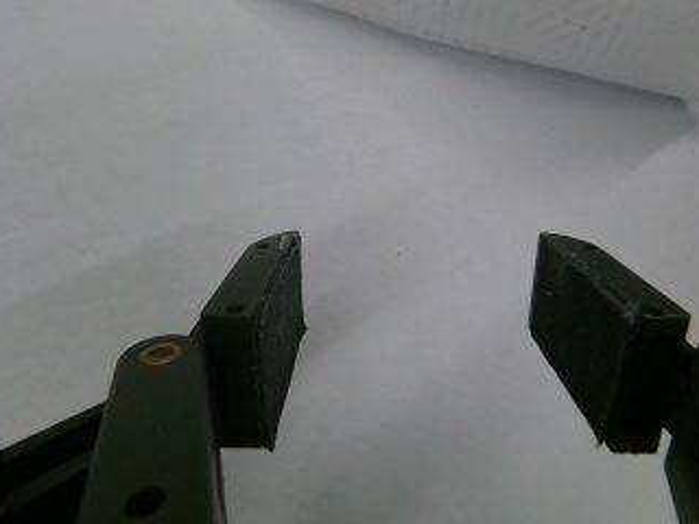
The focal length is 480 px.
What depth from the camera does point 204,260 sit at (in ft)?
0.458

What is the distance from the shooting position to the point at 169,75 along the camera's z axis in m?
0.159

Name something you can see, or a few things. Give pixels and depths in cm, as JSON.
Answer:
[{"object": "bag", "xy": [608, 42], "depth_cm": 18.4}]

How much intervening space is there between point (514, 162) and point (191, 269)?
0.414 ft

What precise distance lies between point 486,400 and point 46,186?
14.2cm

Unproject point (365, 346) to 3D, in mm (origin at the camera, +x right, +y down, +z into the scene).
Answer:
(5, 25, 142)

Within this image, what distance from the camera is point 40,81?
14.7cm

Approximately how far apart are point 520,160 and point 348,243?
3.25 inches

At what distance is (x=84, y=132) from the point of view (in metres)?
0.145

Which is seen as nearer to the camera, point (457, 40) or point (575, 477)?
point (575, 477)

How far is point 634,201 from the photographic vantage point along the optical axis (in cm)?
19.3

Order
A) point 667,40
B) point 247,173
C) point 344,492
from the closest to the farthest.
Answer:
1. point 344,492
2. point 247,173
3. point 667,40

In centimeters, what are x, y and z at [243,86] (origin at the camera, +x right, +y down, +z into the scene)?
(-3.6, -6.0, 16.4)

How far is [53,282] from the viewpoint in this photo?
0.128 meters

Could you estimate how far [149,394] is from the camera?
0.062m

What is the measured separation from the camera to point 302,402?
5.18 inches

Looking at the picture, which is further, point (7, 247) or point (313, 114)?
point (313, 114)

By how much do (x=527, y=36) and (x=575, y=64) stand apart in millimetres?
27
